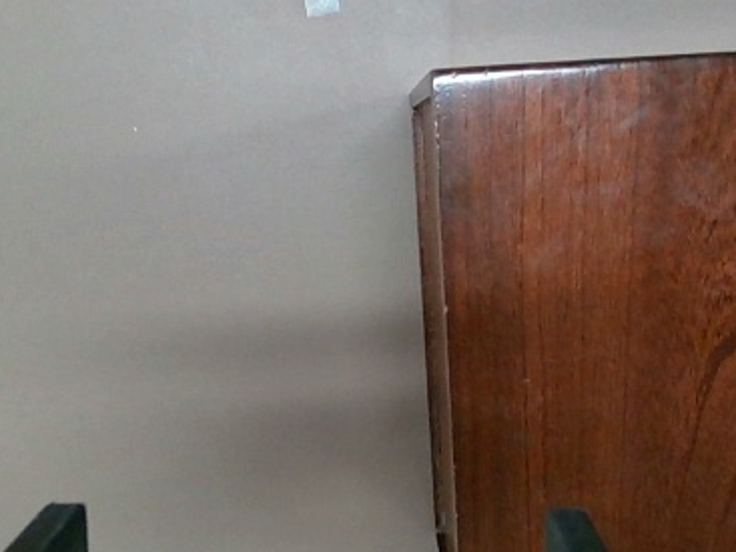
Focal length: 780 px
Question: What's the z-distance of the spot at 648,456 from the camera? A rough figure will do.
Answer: Close to 39 centimetres.

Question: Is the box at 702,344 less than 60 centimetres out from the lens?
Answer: yep

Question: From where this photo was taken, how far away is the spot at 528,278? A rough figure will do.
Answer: It's 37 centimetres away.

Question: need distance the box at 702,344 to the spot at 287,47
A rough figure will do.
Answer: They're about 35 centimetres apart.

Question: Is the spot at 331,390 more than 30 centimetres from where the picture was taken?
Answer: yep

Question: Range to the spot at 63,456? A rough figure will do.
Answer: Its depth is about 61 centimetres.

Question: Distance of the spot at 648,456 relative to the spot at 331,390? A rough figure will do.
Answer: Best guess: 27 centimetres.

